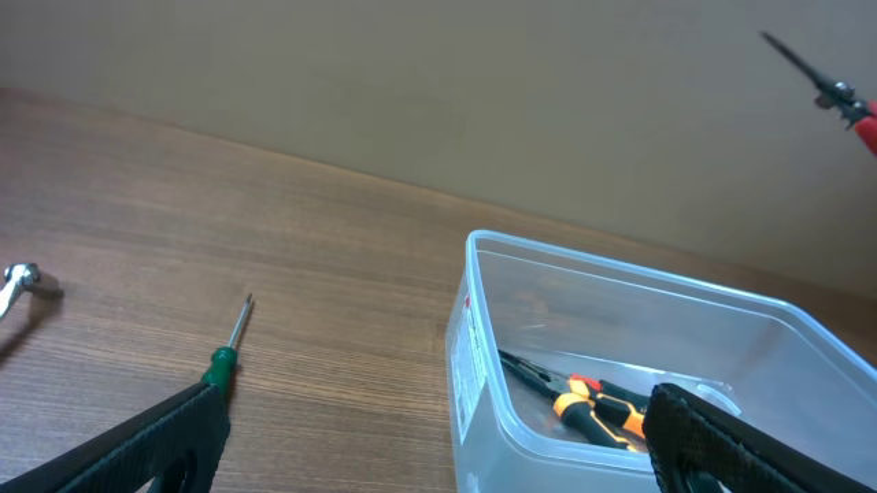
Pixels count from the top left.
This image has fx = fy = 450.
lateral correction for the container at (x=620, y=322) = right
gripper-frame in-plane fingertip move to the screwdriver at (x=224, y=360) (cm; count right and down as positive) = -13, 11
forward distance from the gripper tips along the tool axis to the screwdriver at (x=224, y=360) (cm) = 15
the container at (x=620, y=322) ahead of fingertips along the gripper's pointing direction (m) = 0.25
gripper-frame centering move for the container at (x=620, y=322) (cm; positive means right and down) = 16, 16
